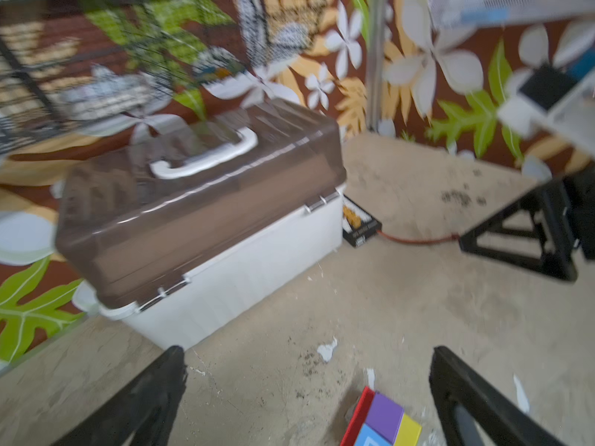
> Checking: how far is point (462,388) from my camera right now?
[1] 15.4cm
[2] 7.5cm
[2] 7.5cm
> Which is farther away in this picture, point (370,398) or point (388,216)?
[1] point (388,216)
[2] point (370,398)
[1] point (388,216)
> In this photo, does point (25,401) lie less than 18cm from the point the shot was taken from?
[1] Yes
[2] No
[2] No
